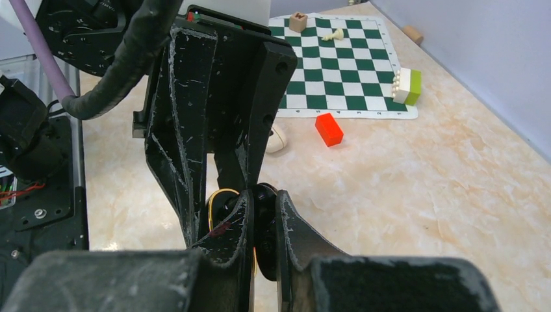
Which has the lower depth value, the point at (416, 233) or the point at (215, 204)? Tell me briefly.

The point at (215, 204), I think.

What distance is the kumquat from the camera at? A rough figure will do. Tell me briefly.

I can't spot any kumquat.

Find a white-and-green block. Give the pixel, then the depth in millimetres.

(408, 86), 507 mm

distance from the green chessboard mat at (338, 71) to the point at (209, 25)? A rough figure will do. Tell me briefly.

Somewhere around 473 mm.

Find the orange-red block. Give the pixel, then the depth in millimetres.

(329, 129), 459 mm

